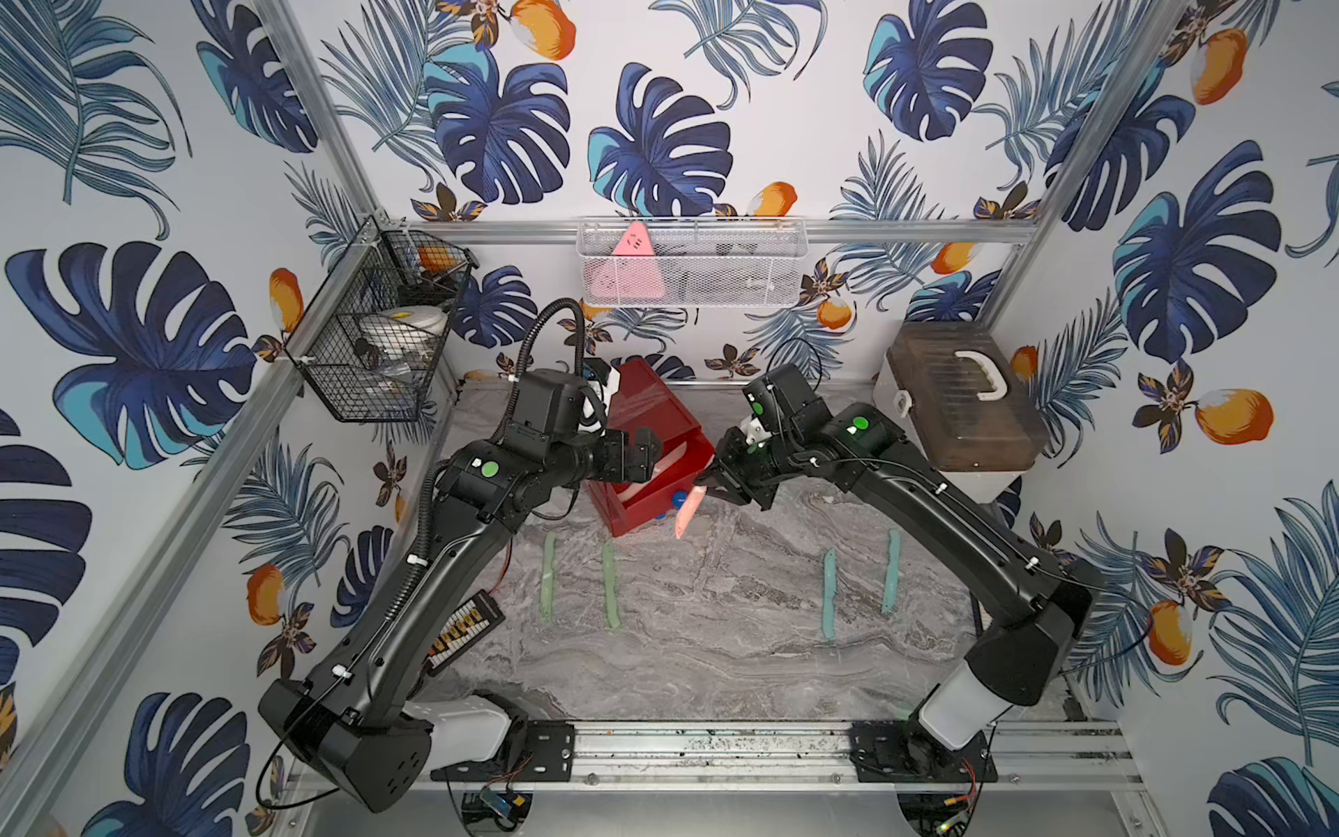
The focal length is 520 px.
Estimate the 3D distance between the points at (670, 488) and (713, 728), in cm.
37.0
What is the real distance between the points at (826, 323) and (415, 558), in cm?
97.6
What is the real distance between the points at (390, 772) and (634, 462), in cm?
36.9
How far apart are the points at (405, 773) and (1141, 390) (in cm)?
101.5
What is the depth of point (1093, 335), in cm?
83.7
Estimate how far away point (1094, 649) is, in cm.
83.3
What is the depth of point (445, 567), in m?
0.432
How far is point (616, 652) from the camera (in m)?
0.857
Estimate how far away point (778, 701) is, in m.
0.810
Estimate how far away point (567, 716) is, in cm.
79.7
